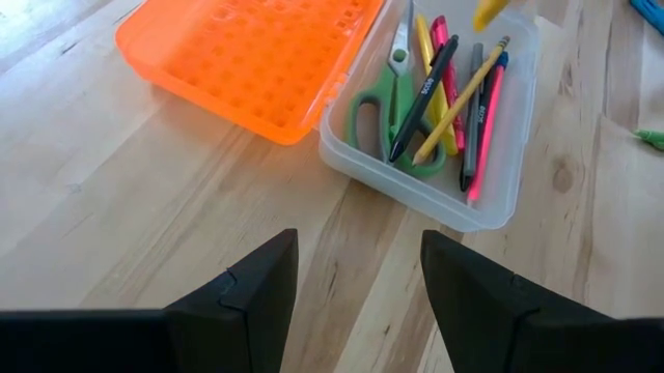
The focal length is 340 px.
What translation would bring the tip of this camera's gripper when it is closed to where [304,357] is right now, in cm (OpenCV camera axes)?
(-2.6, 7.2, 7.1)

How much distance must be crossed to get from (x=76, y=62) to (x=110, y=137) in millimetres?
64

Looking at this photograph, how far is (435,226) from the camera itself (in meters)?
0.232

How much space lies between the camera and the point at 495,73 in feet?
0.953

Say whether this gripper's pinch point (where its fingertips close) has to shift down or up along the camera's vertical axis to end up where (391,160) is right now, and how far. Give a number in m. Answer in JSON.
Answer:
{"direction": "up", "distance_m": 0.039}

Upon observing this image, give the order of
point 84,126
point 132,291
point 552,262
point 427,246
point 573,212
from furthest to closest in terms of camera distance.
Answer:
point 573,212 > point 552,262 > point 84,126 > point 132,291 > point 427,246

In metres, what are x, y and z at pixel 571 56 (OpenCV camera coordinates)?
(0.251, -0.141, 0.351)

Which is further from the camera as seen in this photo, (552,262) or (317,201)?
(552,262)

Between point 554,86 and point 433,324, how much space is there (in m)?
0.269

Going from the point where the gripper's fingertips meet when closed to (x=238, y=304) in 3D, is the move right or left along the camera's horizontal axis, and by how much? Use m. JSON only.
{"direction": "left", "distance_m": 0.028}

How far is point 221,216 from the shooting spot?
20.2 cm

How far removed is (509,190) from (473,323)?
0.165m

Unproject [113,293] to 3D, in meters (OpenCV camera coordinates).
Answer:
(-0.115, 0.054, 0.173)

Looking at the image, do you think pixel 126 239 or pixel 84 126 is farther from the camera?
pixel 84 126

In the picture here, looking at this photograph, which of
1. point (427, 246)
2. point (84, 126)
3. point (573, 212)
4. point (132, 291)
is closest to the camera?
point (427, 246)

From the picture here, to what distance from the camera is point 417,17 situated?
30.0 cm

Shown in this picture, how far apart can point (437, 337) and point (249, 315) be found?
6.86 inches

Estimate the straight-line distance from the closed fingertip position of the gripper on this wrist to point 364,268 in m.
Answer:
0.104

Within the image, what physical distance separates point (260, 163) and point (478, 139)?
0.165 meters

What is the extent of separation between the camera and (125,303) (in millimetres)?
173

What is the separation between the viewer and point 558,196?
26.8 centimetres

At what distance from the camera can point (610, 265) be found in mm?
252

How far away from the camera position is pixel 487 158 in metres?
0.259

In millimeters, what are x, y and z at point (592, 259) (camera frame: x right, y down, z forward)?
(195, 53, 250)

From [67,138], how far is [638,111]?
49.3cm

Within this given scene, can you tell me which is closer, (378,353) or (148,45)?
(378,353)

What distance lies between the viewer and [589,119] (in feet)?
1.037
